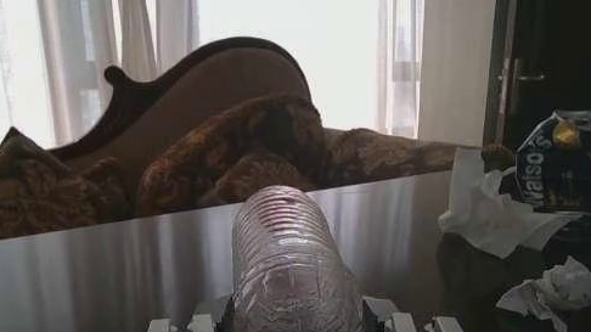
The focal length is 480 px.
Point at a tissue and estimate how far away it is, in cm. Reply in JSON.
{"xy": [487, 213], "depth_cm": 37.1}
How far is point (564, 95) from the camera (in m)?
2.100
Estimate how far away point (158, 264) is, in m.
0.344
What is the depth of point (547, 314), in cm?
25.9
